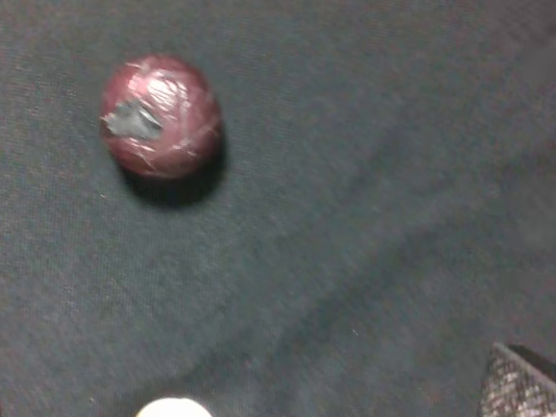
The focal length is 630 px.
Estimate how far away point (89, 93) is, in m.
0.34
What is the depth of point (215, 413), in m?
0.34
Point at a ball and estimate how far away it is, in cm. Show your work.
Location: (161, 121)
Edge pixels: (160, 54), (160, 178)
Apparent size = 178 - 54 = 124 px
True size ≈ 5.8 cm
Depth = focal length · true size / apparent size = 630 · 5.8 / 124 = 29.5 cm
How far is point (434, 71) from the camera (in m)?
0.34
